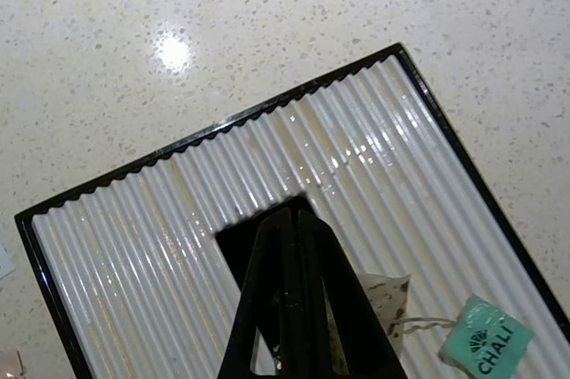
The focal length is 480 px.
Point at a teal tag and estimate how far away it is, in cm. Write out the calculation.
Position in the image: (487, 343)
Opposite edges: (453, 327), (518, 363)
Size in the image = sqrt((518 - 453)^2 + (363 - 327)^2) = 74 px
Real size: about 2.0 cm
Distance from the camera = focal length * real size / size in the image = 480 * 2.0 / 74 = 13.0 cm
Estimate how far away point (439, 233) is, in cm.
13.9
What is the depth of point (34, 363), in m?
0.281
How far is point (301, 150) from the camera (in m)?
0.145
